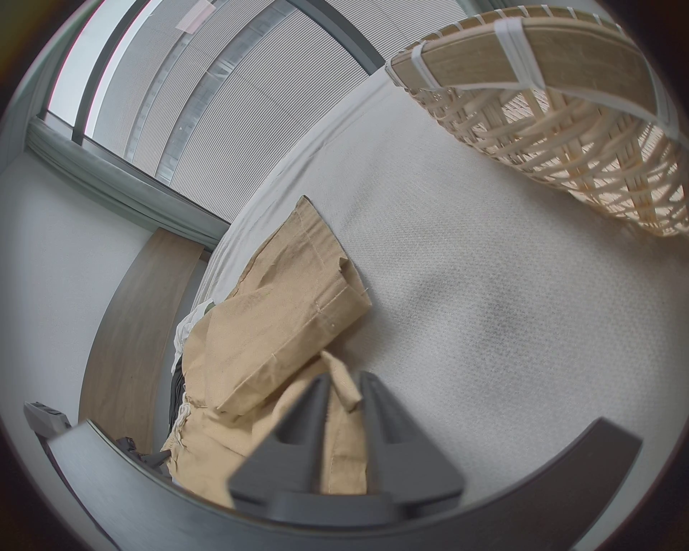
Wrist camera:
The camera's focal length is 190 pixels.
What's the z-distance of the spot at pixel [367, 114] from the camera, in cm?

27.4 centimeters

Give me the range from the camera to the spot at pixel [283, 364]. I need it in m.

0.089 meters

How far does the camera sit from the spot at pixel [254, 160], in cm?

94.5 centimeters

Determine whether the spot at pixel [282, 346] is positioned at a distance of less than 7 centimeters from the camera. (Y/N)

N

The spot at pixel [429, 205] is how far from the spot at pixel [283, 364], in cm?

12.4 centimeters

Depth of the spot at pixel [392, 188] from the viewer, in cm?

13.7 centimeters

